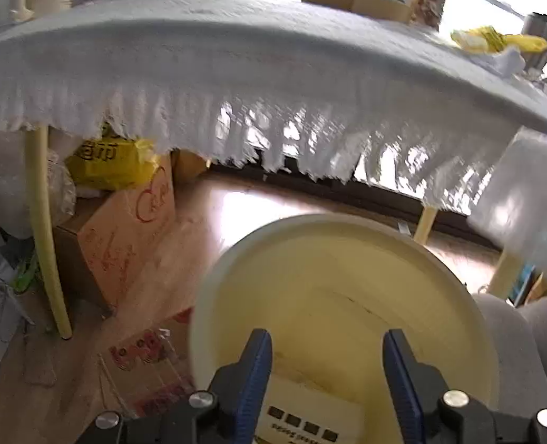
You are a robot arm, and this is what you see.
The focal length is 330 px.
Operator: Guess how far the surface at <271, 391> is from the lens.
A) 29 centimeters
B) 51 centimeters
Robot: A) 29 centimeters
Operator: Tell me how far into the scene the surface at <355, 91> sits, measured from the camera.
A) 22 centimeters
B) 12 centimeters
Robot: A) 22 centimeters
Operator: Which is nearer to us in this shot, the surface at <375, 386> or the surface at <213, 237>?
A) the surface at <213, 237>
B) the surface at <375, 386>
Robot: B) the surface at <375, 386>
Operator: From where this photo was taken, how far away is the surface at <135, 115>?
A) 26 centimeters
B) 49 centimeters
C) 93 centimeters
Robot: A) 26 centimeters
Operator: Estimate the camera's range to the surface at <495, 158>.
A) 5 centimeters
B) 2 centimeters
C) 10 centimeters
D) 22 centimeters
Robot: D) 22 centimeters
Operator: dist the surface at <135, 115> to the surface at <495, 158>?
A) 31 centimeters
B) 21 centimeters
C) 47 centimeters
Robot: A) 31 centimeters
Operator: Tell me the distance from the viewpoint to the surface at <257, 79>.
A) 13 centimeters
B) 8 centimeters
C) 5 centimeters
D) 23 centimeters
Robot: D) 23 centimeters
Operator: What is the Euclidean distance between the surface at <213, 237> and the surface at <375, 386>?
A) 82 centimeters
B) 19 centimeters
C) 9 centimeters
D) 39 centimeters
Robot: A) 82 centimeters
